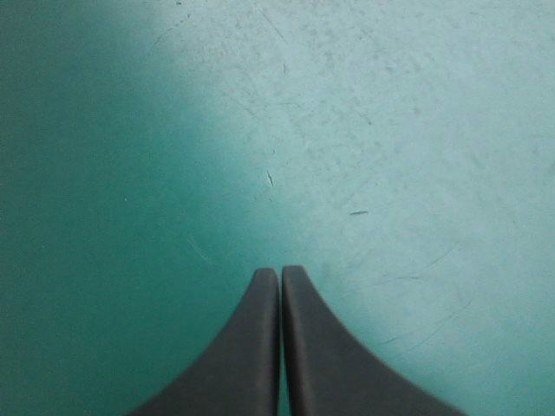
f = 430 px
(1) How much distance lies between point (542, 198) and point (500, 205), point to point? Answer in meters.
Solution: 0.019 m.
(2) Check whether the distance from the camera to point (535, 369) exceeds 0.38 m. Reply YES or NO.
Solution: NO.
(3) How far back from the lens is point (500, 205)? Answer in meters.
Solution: 0.200 m.
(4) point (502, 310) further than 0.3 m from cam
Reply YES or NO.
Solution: NO.
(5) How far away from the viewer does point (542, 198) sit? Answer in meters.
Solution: 0.199 m.
